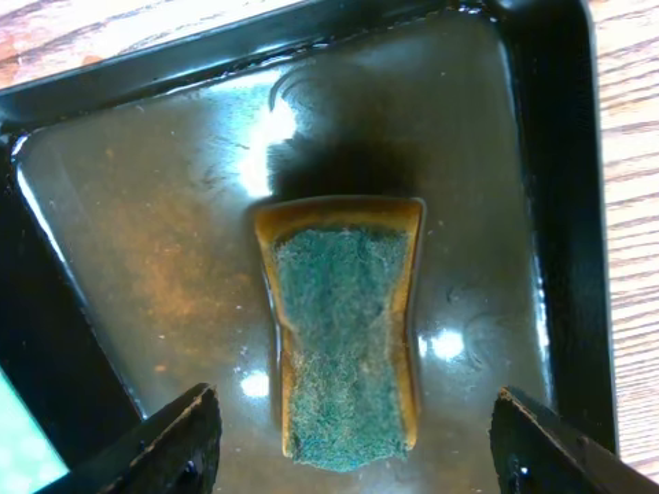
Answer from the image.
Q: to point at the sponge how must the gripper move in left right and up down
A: Left 0.5 cm, up 1.6 cm.
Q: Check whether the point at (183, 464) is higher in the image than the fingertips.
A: No.
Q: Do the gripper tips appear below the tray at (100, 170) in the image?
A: Yes.
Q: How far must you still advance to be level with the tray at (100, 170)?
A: Around 7.9 cm.
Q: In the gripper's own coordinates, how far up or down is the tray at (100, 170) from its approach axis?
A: Up 3.1 cm.
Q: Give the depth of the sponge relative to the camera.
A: Around 13.6 cm.
